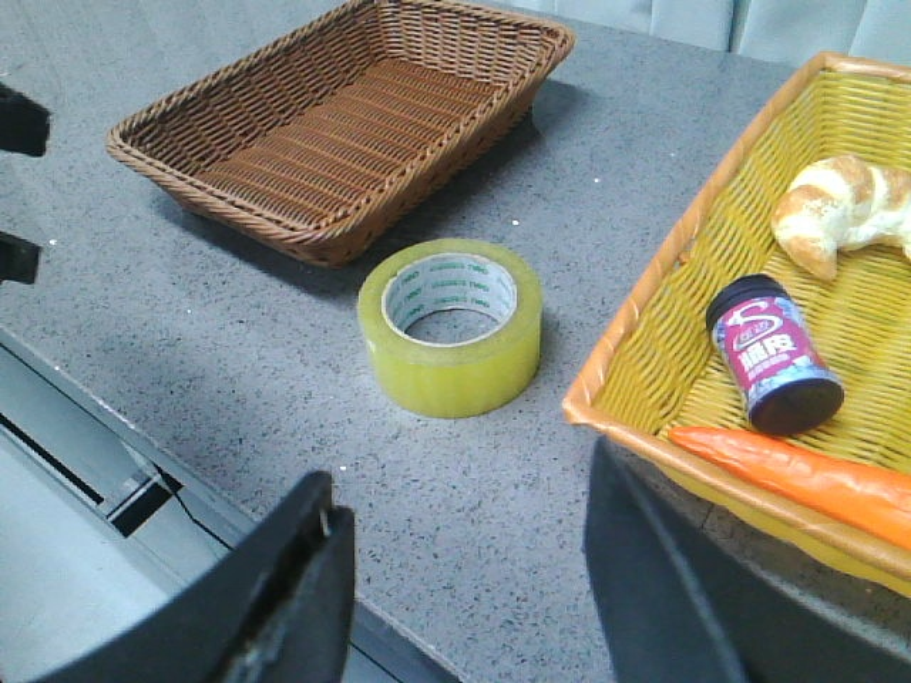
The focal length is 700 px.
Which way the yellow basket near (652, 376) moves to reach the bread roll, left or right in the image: right.
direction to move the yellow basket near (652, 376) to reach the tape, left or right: left
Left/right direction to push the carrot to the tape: left.
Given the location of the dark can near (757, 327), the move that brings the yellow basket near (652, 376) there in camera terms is 55 mm to the right, 26 mm up and 4 mm back.
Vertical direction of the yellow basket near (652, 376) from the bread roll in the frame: down
